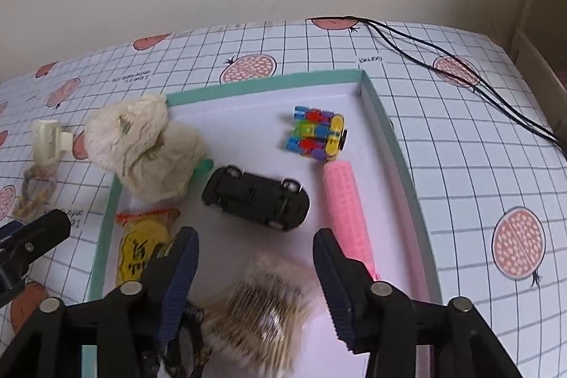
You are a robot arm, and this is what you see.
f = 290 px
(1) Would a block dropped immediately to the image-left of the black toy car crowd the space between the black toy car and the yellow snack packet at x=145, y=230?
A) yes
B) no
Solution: A
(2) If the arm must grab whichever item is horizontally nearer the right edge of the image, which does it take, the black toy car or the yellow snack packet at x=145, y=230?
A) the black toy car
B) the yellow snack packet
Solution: A
